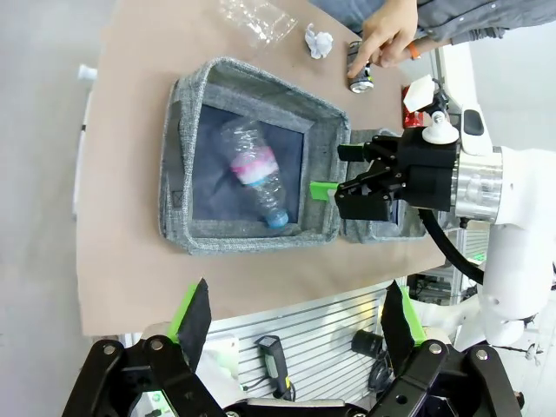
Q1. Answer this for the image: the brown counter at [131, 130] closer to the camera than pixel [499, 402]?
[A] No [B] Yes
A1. [A]

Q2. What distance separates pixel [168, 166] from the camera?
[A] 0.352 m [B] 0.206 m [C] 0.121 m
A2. [A]

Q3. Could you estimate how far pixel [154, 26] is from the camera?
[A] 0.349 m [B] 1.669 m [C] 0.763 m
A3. [A]

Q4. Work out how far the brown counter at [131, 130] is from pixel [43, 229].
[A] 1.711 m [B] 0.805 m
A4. [B]

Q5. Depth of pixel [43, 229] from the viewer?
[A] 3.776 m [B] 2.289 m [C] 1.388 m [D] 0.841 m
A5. [D]

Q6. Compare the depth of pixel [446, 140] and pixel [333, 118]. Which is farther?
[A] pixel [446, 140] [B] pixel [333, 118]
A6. [B]

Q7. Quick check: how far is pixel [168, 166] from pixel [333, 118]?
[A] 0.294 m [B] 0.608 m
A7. [A]

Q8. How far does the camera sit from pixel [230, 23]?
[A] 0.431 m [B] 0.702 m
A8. [A]

